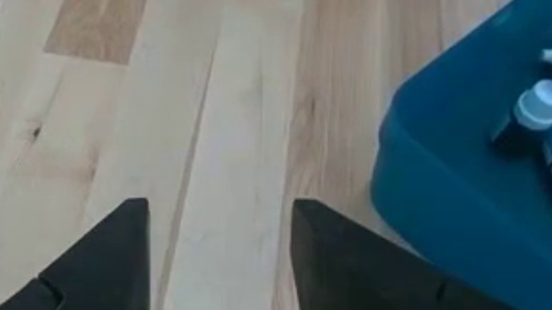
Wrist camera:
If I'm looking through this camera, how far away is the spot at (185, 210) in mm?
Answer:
280 mm.
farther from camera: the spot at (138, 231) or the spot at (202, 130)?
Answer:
The spot at (202, 130).
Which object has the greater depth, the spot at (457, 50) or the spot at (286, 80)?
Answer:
The spot at (286, 80).
